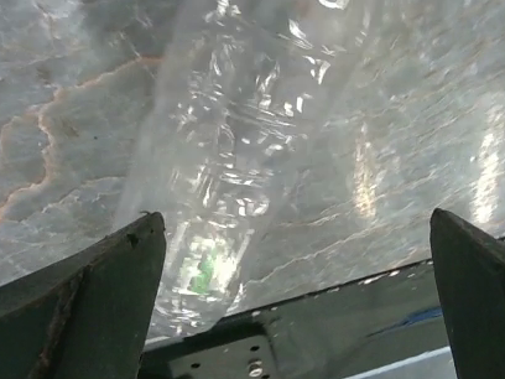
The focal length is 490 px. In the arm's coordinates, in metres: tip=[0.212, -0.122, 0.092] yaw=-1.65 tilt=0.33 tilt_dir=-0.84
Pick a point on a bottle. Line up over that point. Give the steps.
Bottle: at (277, 15)
Going straight down, the gripper lands at: (254, 96)
Gap right in the picture ≈ 0.012 m
Gap up in the picture ≈ 0.036 m
Picture right, in the arm's axes = (cos(yaw), sin(yaw)) = (cos(-1.65), sin(-1.65)) = (-0.079, -0.997)
Picture up, in the arm's axes = (-sin(yaw), cos(yaw)) = (0.997, -0.079)
Move = gap right · picture right + gap up · picture up = 0.012 · (-0.079, -0.997) + 0.036 · (0.997, -0.079) = (0.035, -0.015) m
New position = tip + move = (0.212, -0.122) + (0.035, -0.015) = (0.247, -0.137) m
Distance to move = √(0.035² + (-0.015)²) = 0.038 m
Lined up before moving (within 0.02 m)? 0.038 ≥ 0.02, so no
